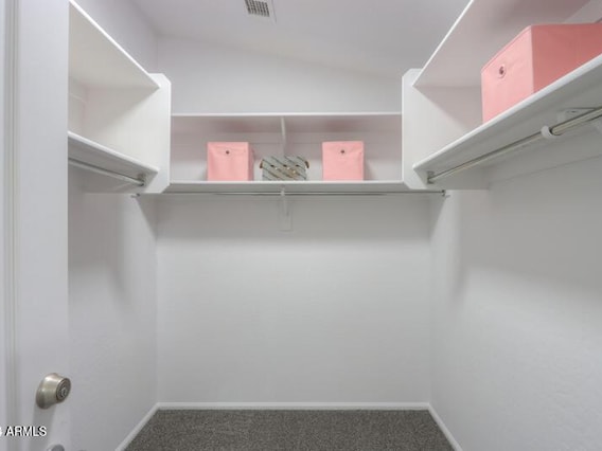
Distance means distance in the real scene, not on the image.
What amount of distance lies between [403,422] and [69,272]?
2187 mm

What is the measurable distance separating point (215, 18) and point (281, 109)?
685mm

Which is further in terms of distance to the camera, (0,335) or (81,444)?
(81,444)

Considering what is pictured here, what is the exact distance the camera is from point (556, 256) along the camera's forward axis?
3.41 ft

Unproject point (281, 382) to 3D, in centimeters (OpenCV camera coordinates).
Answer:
(-14, 117, 218)

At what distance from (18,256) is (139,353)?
5.74ft

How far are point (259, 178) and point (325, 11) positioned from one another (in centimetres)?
112

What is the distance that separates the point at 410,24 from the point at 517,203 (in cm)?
109

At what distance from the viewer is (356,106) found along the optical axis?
7.23 feet

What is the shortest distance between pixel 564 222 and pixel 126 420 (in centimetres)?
249

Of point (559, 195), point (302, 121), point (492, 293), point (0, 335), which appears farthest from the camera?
point (302, 121)

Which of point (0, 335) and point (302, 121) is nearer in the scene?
point (0, 335)

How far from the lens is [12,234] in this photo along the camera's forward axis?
519mm

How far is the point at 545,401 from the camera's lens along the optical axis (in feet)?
3.54

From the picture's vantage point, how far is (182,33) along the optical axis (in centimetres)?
217

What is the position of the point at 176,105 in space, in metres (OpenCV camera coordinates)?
(-0.93, -0.91, 2.23)

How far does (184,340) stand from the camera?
2209 mm

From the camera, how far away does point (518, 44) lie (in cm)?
84

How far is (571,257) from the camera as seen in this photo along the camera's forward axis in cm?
98

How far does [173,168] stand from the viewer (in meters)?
2.24

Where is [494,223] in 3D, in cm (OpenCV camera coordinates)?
(94, -1, 139)

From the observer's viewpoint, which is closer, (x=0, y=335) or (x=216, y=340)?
(x=0, y=335)

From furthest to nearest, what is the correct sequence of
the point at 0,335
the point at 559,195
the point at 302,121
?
the point at 302,121, the point at 559,195, the point at 0,335
